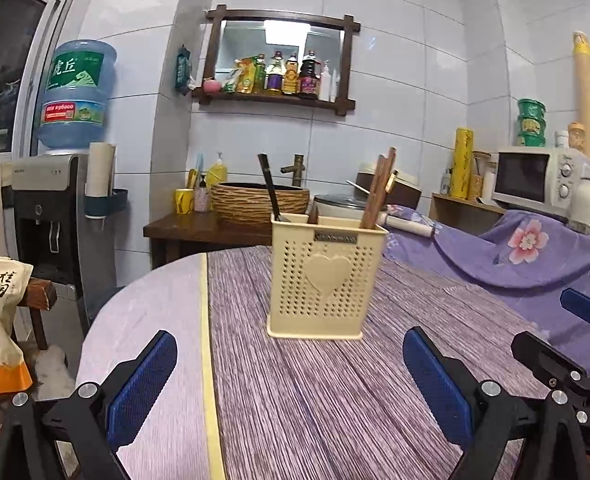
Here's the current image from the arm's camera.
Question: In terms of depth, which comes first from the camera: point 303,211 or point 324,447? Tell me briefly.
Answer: Depth-wise, of point 303,211 and point 324,447, the nearer is point 324,447.

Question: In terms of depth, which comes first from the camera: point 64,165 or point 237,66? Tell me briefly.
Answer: Depth-wise, of point 64,165 and point 237,66, the nearer is point 64,165.

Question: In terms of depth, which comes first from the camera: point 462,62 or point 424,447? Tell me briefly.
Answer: Depth-wise, of point 462,62 and point 424,447, the nearer is point 424,447.

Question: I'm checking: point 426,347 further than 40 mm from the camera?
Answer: Yes.

